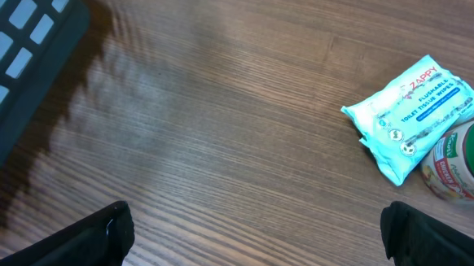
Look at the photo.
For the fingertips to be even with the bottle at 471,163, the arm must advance 9 centimetres.
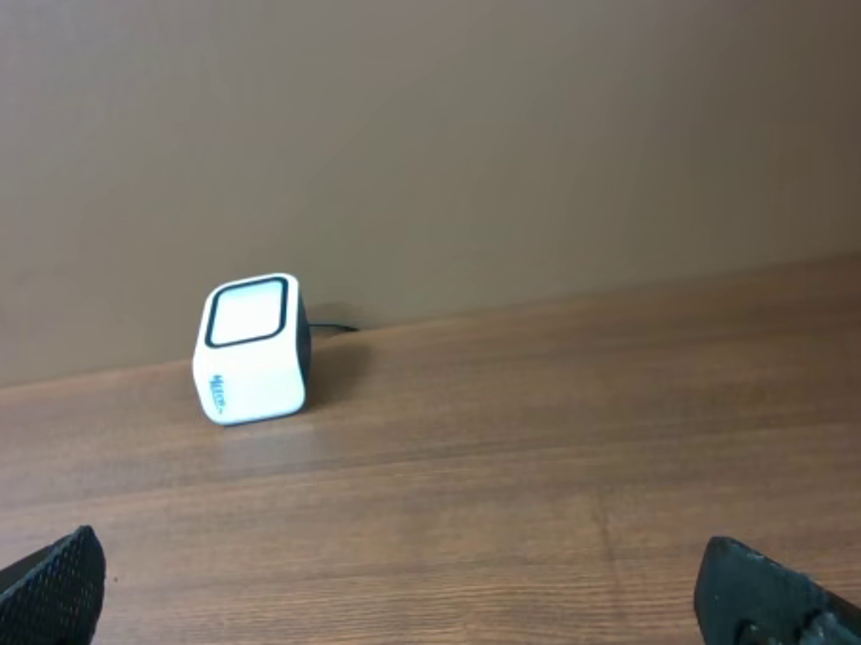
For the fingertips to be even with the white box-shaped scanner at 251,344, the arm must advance 39 centimetres.
